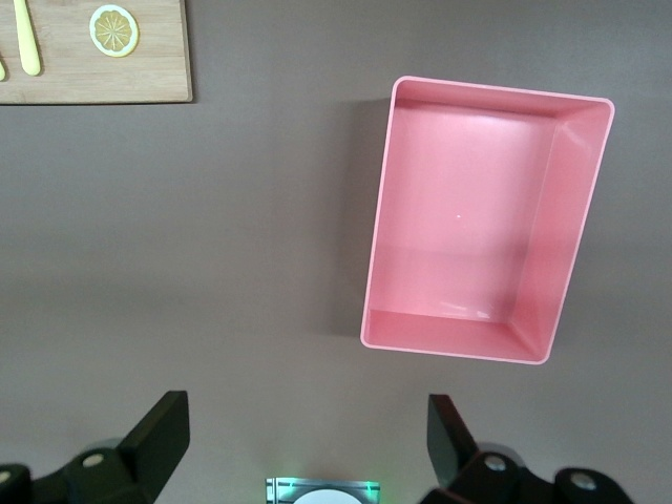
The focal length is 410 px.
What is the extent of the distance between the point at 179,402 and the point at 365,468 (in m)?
0.633

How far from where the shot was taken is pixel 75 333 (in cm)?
62.7

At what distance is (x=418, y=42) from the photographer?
20.13 inches

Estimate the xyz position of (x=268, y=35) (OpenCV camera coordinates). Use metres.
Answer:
(-0.089, -0.278, 0.513)

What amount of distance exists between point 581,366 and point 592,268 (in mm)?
159

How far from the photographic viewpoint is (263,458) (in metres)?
0.681

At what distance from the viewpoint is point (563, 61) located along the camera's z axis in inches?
20.16

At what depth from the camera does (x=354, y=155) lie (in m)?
0.549

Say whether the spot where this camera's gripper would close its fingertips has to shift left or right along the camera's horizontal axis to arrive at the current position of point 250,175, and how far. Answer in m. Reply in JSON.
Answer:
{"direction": "left", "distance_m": 0.111}

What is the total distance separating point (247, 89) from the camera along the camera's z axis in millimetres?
530

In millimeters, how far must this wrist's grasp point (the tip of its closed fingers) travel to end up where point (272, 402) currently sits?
529

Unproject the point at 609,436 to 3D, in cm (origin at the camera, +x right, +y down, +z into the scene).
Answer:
(44.0, 29.6, 65.3)

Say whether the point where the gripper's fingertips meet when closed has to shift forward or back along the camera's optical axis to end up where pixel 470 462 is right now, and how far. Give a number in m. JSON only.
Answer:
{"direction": "back", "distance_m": 0.057}

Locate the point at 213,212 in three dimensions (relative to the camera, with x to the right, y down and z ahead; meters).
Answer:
(-0.177, -0.058, 0.574)

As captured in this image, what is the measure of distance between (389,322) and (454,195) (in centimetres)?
19.8

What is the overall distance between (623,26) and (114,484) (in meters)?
0.665

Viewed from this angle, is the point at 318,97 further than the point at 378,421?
No

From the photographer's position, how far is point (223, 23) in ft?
1.674

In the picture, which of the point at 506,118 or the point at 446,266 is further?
the point at 446,266

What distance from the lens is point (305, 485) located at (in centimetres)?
69.4

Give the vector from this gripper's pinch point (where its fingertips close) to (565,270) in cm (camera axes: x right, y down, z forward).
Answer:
(28.4, -4.0, 32.3)

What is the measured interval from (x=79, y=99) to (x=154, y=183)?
13.8 cm

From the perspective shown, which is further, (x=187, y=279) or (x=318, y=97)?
(x=187, y=279)

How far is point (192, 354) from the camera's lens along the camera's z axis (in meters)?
0.632

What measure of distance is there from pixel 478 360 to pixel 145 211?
54.1 centimetres
